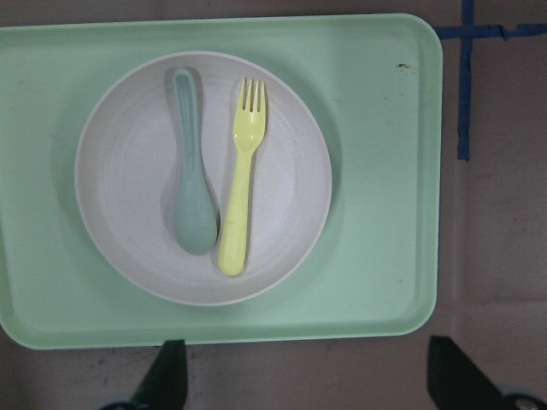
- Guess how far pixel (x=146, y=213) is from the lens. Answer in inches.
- About 13.2 inches from the camera.
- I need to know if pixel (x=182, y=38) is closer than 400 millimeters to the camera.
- Yes
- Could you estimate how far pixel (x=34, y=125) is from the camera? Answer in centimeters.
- I'd say 32.0 centimeters.
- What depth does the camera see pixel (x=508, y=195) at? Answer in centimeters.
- Its depth is about 34.3 centimeters.
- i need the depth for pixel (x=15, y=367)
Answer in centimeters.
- 35.3 centimeters or so.
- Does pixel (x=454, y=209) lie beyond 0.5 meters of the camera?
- No
